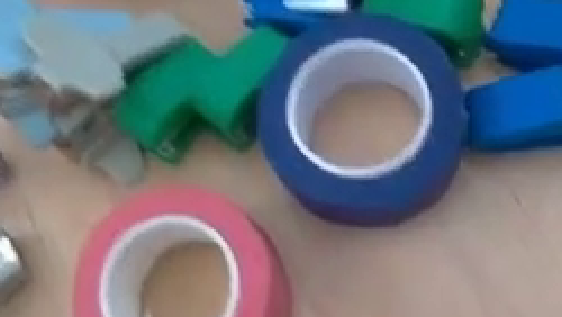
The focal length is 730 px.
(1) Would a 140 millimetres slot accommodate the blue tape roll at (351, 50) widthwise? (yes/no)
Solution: Yes
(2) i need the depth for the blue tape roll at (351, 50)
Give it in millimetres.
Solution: ~219 millimetres
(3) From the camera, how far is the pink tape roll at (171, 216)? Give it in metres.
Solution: ~0.215 metres
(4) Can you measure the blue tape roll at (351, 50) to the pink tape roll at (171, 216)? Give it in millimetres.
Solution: ~73 millimetres
